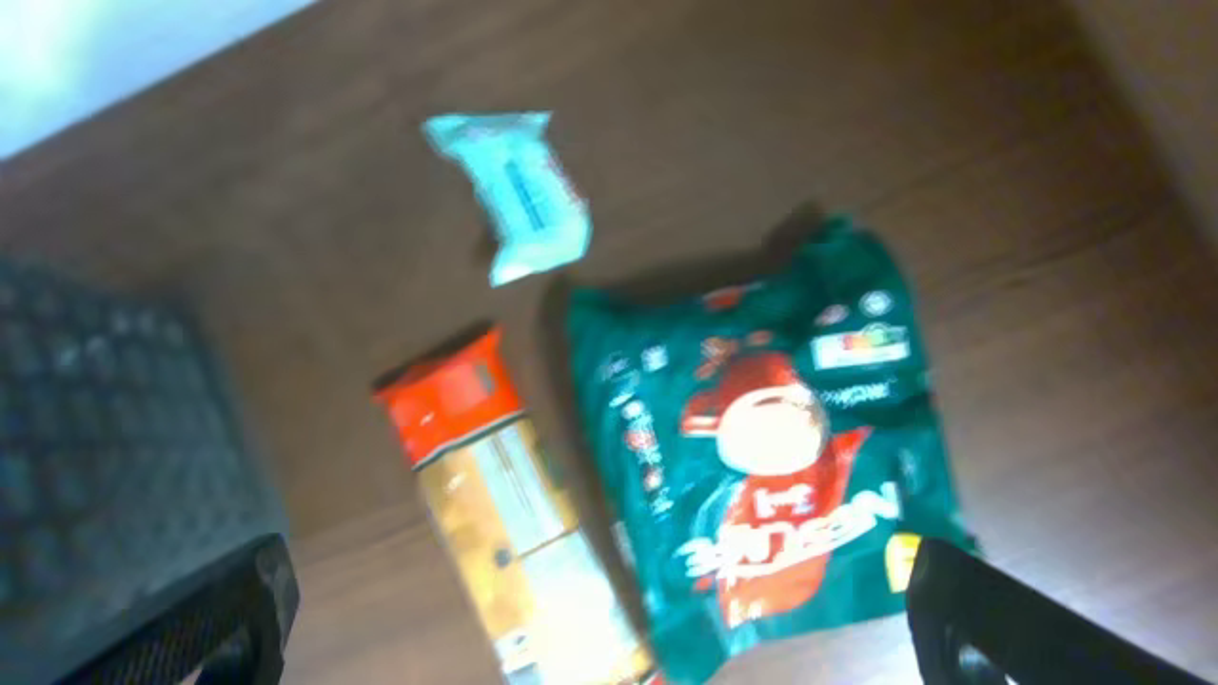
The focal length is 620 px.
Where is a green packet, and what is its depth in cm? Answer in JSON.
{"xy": [758, 415], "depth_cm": 32.8}
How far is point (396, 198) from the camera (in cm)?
45.8
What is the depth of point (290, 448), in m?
0.44
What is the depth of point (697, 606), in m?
0.35
